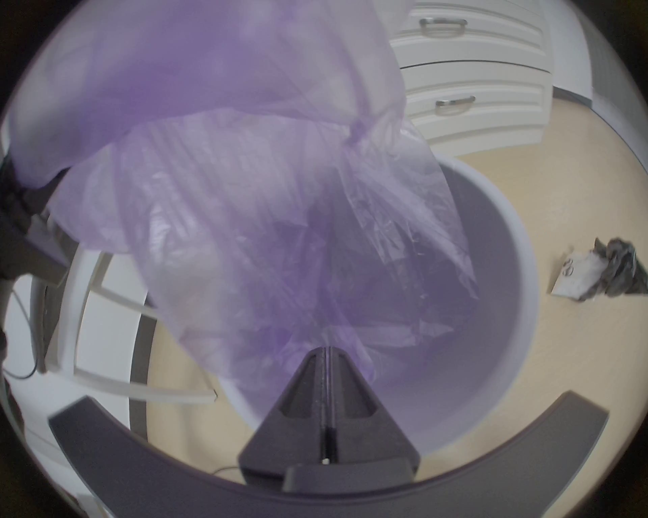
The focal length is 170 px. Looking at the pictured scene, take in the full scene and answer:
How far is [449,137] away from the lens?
13.08 inches

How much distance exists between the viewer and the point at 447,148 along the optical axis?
0.362 metres

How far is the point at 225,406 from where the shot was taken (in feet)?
1.057

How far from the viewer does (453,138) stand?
0.335 metres

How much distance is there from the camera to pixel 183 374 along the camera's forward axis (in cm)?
43.3

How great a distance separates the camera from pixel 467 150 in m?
0.357
